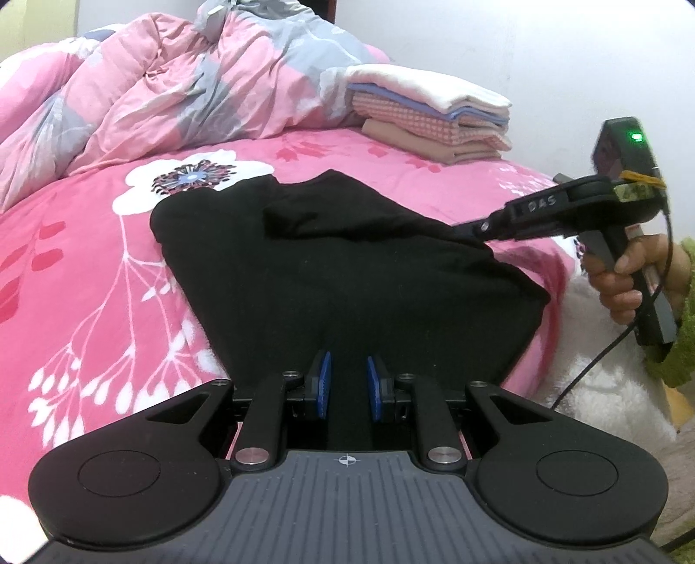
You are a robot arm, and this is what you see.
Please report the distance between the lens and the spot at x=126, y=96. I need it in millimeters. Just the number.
461

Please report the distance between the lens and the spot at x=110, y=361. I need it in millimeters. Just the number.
152

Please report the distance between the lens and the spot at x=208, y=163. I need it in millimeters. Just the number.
444

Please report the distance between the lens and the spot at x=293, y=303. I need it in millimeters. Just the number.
178

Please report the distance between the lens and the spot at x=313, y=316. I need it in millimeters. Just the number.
172

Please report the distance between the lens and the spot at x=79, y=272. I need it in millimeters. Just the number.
221

